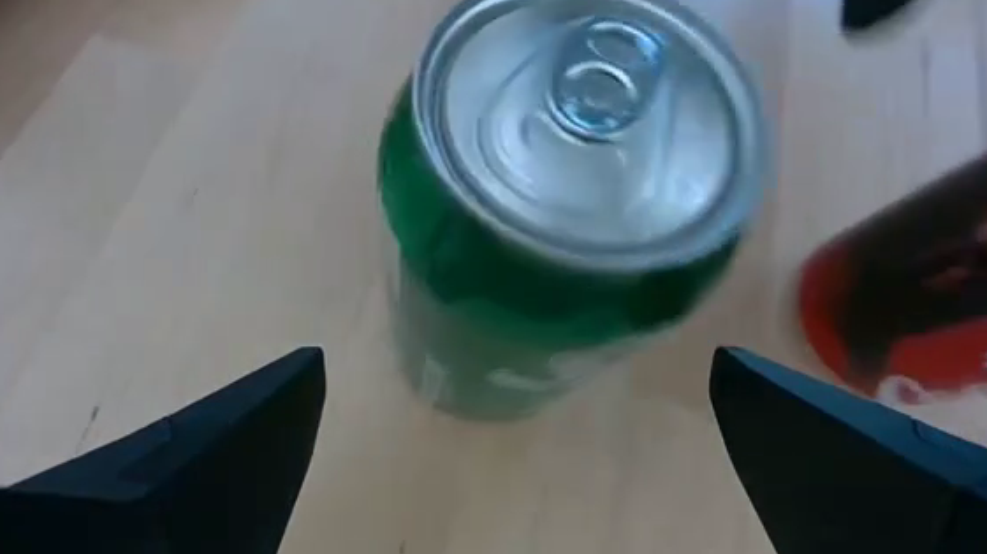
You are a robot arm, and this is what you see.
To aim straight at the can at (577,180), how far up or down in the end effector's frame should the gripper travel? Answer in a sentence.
The end-effector-frame vertical offset from the gripper line to the can at (577,180) comes out to 3.7 centimetres up.
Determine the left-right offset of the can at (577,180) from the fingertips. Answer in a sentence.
To be in line with the can at (577,180), the fingertips should slide 1.0 centimetres to the right.
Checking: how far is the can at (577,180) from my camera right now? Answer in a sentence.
The z-distance from the camera to the can at (577,180) is 9.7 centimetres.
